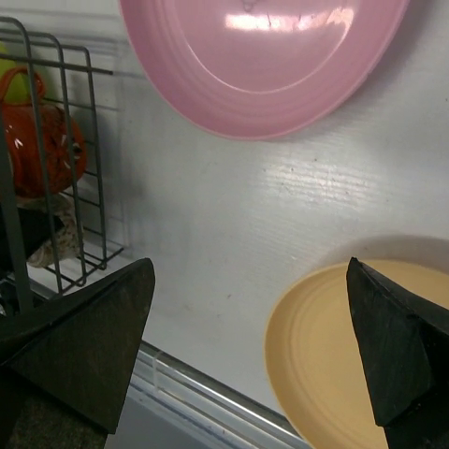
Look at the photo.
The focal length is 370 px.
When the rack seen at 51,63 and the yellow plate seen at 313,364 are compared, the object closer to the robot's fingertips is the yellow plate.
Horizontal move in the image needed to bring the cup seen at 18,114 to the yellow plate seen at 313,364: right.
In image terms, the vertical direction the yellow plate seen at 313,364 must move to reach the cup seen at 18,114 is up.
